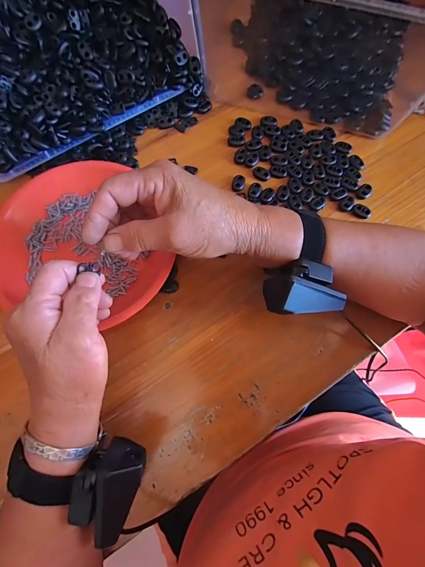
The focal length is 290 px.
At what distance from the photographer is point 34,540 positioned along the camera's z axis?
0.194 metres

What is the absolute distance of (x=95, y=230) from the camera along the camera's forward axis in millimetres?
213

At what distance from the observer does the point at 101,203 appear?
207mm

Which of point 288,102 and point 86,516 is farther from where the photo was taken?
point 288,102

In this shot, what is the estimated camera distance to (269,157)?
0.366 m

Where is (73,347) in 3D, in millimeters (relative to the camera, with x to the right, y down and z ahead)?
(-90, 41, 188)

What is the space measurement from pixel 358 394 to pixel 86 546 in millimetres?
389

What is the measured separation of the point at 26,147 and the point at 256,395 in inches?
14.64

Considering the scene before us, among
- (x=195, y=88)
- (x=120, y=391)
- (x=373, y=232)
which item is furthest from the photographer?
(x=195, y=88)

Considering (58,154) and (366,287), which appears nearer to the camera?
(366,287)

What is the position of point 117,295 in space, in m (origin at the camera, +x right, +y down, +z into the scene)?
(-0.102, 0.012, 0.313)

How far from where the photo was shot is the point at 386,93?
398 millimetres

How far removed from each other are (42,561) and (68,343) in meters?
0.148

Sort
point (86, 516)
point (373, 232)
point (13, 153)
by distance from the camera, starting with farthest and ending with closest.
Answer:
point (13, 153), point (373, 232), point (86, 516)

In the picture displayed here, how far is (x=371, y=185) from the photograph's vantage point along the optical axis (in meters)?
0.358

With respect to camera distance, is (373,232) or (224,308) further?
(224,308)

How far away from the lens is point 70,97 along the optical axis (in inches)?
13.41

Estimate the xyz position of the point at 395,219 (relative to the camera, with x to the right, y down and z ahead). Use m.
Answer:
(0.221, -0.077, 0.351)

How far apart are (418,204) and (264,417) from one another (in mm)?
315

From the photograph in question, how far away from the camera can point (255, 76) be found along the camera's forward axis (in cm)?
40.2

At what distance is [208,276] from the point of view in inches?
12.69

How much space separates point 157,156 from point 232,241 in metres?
0.216

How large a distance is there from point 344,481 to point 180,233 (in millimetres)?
223
